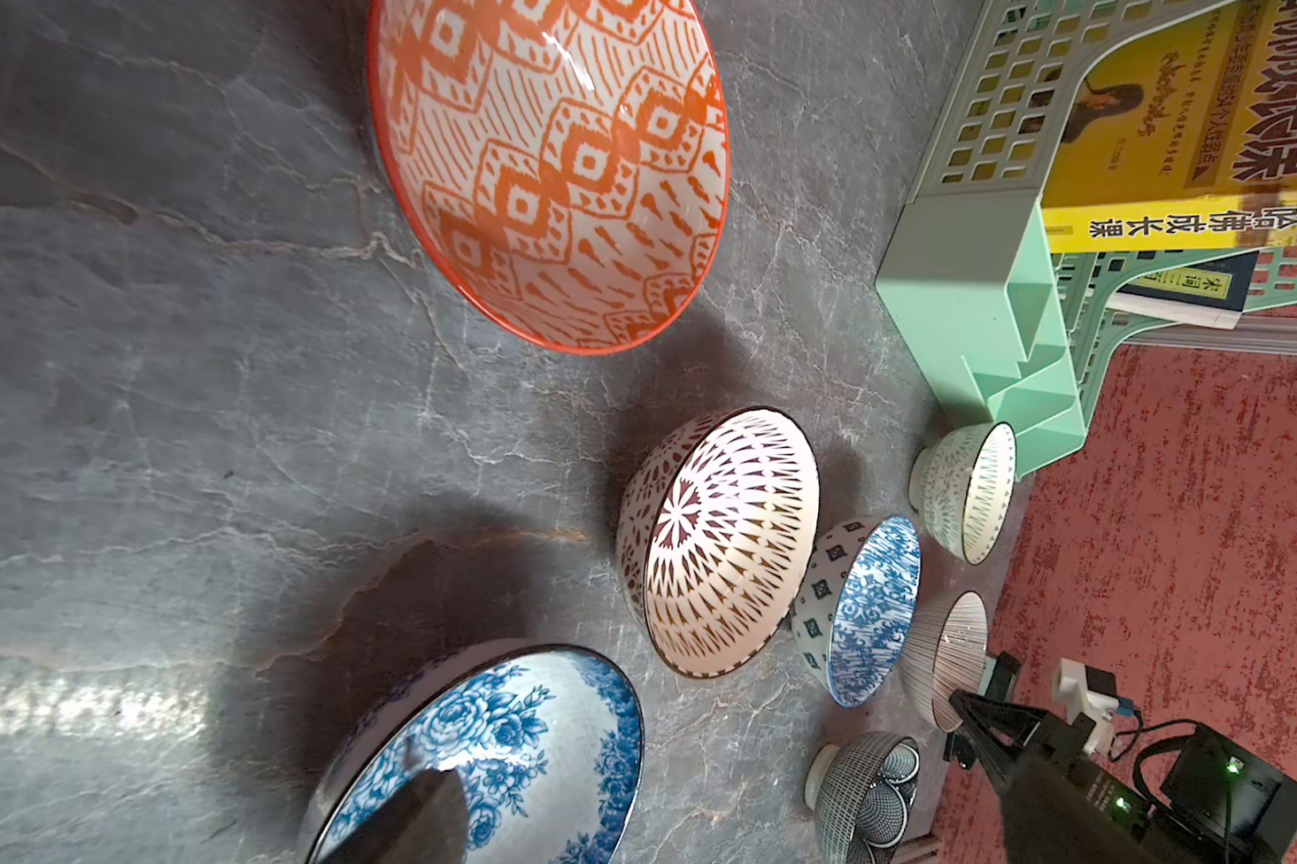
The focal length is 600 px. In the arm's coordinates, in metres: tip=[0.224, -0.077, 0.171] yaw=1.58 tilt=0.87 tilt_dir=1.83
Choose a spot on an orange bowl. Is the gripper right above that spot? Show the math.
Orange bowl: at (551, 132)
Spot straight below the gripper: (363, 525)
Offset right in the image ≈ 0.075 m
Offset up in the image ≈ 0.120 m
Image right, in the arm's axes = (cos(yaw), sin(yaw)) = (cos(1.58), sin(1.58)) = (-0.009, 1.000)
Image up, in the arm's axes = (-sin(yaw), cos(yaw)) = (-1.000, -0.009)
Move = offset right * image right + offset up * image up = 0.075 * (-0.009, 1.000) + 0.120 * (-1.000, -0.009) = (-0.121, 0.074) m
Goal = tip + move = (0.224, -0.077) + (-0.121, 0.074) = (0.103, -0.003) m
Length of the move = sqrt((-0.121)^2 + 0.074^2) = 0.142 m
Lined up (within 0.02 m)? 0.142 >= 0.02, so no
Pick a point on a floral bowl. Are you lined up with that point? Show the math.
Floral bowl: at (522, 756)
Spot straight below the gripper: (363, 525)
Offset right in the image ≈ 0.039 m
Offset up in the image ≈ -0.102 m
Image right, in the arm's axes = (cos(yaw), sin(yaw)) = (cos(1.58), sin(1.58)) = (-0.009, 1.000)
Image up, in the arm's axes = (-sin(yaw), cos(yaw)) = (-1.000, -0.009)
Move = offset right * image right + offset up * image up = 0.039 * (-0.009, 1.000) + (-0.102) * (-1.000, -0.009) = (0.102, 0.040) m
Goal = tip + move = (0.224, -0.077) + (0.102, 0.040) = (0.326, -0.037) m
Length of the move = sqrt(0.102^2 + 0.040^2) = 0.110 m
Lined up (within 0.02 m)? 0.110 >= 0.02, so no
